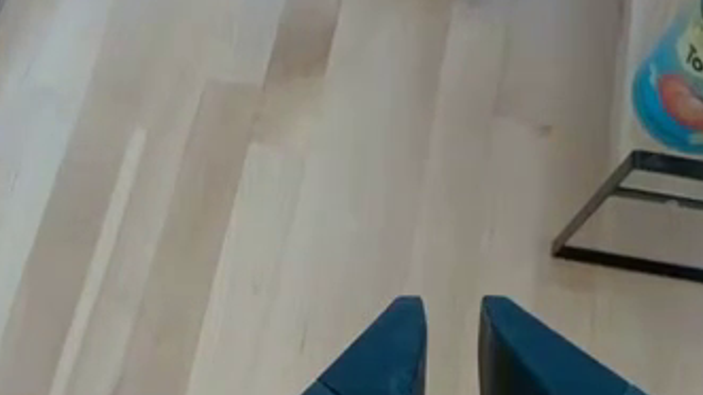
Q1. Let me know the depth of the point at (440, 262). Give it in meters. Format: JSON
A1. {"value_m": 0.518}

Q2. Let me know the depth of the point at (145, 100). Give it in meters. Format: JSON
A2. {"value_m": 0.566}

Q3. Let me know the depth of the point at (359, 202). Give it in meters. Format: JSON
A3. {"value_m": 0.534}

